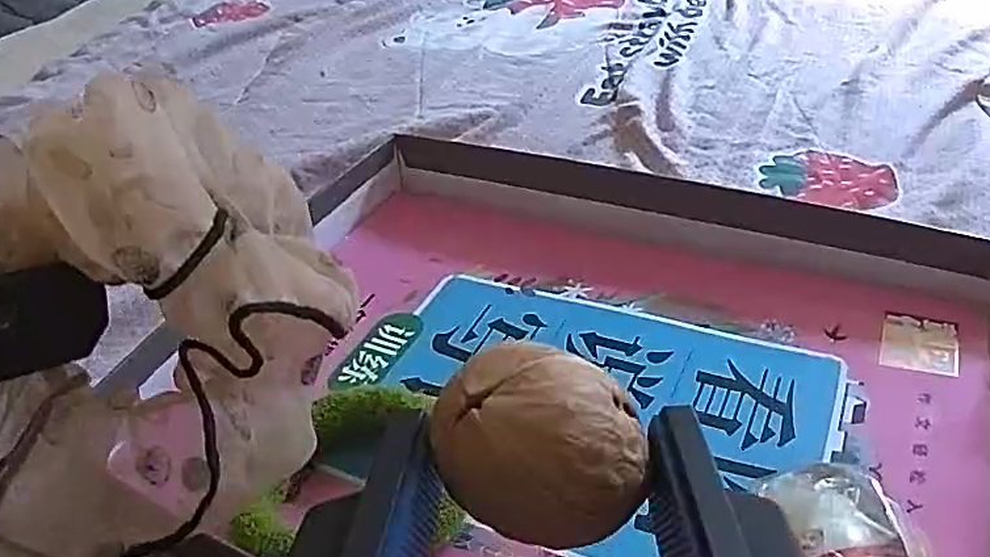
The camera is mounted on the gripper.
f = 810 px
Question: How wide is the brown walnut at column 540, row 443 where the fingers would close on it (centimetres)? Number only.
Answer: 3.2

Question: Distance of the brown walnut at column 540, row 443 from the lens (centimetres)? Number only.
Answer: 10.2

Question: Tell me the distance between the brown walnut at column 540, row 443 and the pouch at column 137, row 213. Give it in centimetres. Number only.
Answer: 8.0

